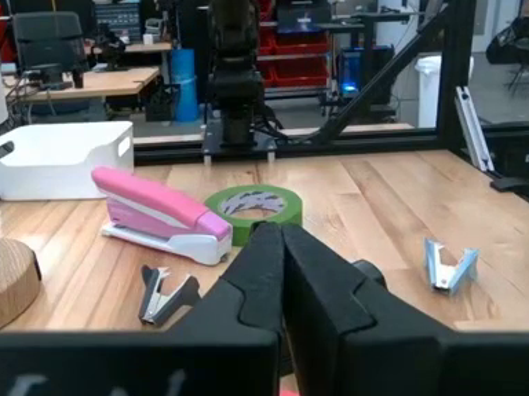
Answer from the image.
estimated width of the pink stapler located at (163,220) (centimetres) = 6.6
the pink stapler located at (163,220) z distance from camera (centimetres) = 47.3
